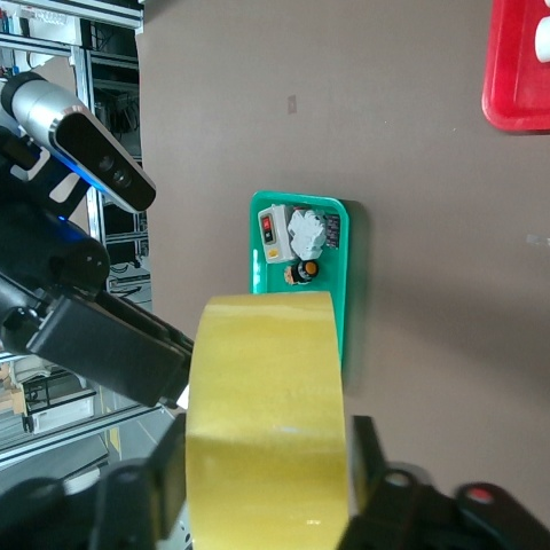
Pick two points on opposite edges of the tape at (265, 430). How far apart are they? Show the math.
Real size ≈ 4.8 cm
Edge pixels: (187, 425), (343, 419)
Size in pixels = √((343 − 187)² + (425 − 419)²) = 156 px
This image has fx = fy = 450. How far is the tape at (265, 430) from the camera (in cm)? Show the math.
Distance = focal length × real size / size in pixels = 450 × 4.8 / 156 = 13.8 cm
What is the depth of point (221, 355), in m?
0.147
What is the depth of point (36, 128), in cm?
21.3
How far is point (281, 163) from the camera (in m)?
0.823
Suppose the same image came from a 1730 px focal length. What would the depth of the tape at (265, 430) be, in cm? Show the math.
Distance = focal length × real size / size in pixels = 1730 × 4.8 / 156 = 53.2 cm
